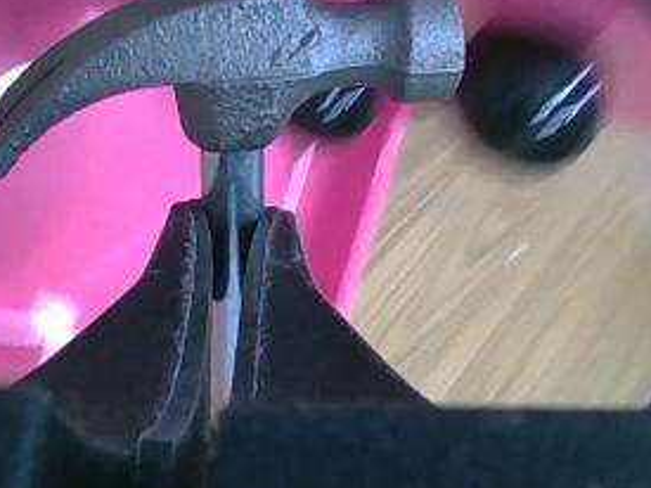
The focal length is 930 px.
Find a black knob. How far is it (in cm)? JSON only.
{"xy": [529, 95], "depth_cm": 17.3}
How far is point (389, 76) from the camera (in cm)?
12.5
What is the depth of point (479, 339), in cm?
42.8
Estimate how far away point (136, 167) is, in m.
0.30
